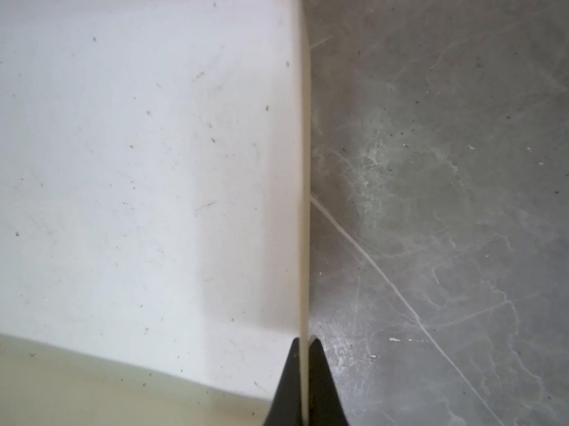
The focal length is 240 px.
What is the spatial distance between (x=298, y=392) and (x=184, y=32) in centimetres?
17.9

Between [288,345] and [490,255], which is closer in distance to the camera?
[490,255]

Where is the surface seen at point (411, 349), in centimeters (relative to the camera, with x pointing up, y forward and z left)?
(-7.9, 14.5, -8.0)

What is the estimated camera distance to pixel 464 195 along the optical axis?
0.425 feet

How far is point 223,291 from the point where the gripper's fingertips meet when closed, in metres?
0.082

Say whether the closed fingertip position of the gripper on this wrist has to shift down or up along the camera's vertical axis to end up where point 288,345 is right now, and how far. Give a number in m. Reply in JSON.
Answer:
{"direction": "down", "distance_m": 0.032}

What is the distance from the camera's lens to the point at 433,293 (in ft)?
0.455

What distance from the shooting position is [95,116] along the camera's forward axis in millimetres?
164

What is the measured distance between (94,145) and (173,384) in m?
0.165

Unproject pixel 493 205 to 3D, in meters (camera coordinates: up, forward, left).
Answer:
(0.004, 0.127, -0.117)

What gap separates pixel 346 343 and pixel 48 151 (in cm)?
23.7

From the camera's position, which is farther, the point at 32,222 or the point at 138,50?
the point at 32,222

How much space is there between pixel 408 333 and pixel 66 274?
9.49 inches

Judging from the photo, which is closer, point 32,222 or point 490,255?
point 490,255

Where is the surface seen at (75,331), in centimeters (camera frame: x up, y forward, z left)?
(-8.3, 18.9, 15.7)

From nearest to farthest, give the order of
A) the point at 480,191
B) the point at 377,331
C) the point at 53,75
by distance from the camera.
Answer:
the point at 480,191 → the point at 377,331 → the point at 53,75

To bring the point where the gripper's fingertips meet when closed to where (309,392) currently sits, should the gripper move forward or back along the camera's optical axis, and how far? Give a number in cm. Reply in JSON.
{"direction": "back", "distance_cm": 2.3}

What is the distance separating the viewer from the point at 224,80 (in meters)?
0.144

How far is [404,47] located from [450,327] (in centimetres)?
15.3

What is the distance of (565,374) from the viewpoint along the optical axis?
0.128 meters

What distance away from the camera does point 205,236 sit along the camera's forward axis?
160mm

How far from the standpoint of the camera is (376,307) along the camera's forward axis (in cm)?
14.7

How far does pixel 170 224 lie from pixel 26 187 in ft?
0.375

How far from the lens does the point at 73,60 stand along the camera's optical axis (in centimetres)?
16.4

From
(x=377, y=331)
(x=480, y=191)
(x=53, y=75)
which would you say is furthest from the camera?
(x=53, y=75)

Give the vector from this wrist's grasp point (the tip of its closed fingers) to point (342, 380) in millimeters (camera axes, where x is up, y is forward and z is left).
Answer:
(-53, 62, -33)

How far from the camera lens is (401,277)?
14.2 cm
